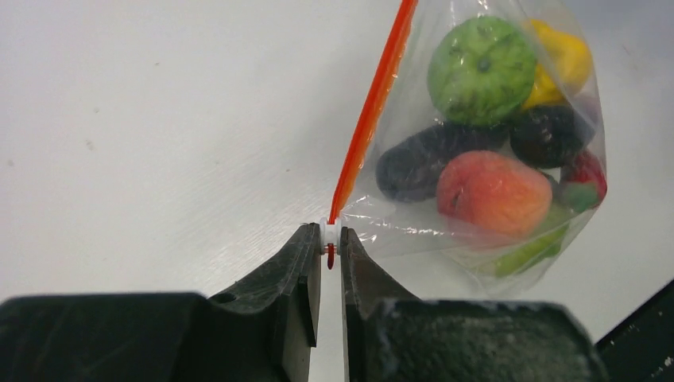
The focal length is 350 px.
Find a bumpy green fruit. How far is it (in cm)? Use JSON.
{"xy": [483, 61], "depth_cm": 23.8}
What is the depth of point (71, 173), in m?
0.331
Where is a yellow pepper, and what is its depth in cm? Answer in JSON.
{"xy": [548, 95], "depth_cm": 23.6}
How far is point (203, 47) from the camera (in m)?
0.360
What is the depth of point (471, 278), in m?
0.327
